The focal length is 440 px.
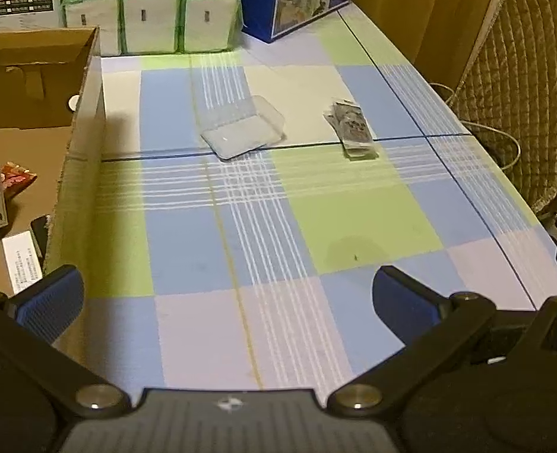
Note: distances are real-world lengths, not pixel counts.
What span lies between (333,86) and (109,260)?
1.337 feet

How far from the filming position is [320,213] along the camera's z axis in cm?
46.0

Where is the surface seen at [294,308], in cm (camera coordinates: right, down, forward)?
(1.4, 7.2, 38.2)

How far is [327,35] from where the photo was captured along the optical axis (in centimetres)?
72.1

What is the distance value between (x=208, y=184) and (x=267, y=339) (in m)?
0.18

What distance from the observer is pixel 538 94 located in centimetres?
86.0

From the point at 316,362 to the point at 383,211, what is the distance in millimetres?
195

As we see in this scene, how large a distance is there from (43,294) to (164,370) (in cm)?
23.8

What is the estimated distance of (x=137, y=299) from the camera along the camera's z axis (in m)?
0.36

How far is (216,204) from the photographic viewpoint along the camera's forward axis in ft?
1.47

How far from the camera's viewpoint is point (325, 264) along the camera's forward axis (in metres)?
0.42

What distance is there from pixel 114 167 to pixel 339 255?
25.4cm

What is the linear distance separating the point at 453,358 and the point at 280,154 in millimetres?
446

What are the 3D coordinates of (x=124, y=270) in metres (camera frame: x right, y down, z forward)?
(-0.135, 0.042, 0.376)

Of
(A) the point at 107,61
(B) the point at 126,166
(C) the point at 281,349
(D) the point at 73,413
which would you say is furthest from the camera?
(A) the point at 107,61

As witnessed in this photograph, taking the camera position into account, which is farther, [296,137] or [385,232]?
[296,137]

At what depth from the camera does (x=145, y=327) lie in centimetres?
34.6

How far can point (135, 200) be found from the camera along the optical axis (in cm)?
42.9

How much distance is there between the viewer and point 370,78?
64.9cm

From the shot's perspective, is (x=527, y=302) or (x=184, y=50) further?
(x=184, y=50)

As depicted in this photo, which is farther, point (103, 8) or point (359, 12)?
point (359, 12)

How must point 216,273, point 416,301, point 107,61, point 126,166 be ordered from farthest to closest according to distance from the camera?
point 107,61
point 126,166
point 216,273
point 416,301

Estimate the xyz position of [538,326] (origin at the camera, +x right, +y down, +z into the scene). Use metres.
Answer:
(0.053, 0.022, 0.078)
